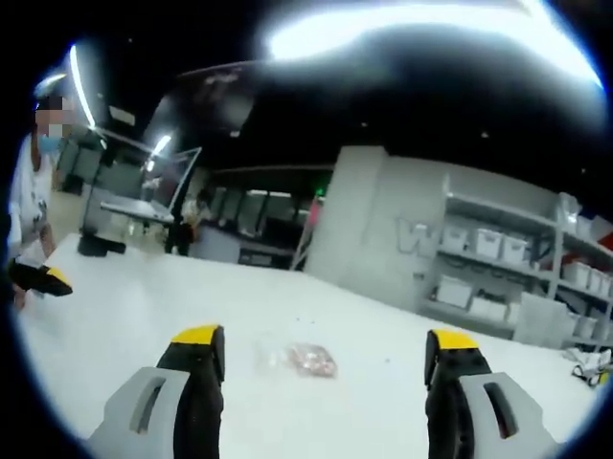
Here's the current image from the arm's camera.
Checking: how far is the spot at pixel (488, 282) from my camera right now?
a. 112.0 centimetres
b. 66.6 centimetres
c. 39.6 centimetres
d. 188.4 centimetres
d
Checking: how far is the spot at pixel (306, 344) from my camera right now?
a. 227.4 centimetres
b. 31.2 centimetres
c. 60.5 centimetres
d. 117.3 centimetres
b
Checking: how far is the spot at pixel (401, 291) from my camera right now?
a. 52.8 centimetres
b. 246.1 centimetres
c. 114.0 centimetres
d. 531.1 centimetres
b
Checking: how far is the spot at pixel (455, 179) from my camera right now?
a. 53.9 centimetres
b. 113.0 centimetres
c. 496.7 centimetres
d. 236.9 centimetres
d
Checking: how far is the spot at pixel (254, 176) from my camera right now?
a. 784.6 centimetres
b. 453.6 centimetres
b
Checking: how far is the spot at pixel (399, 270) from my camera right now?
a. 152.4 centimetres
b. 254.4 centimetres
b
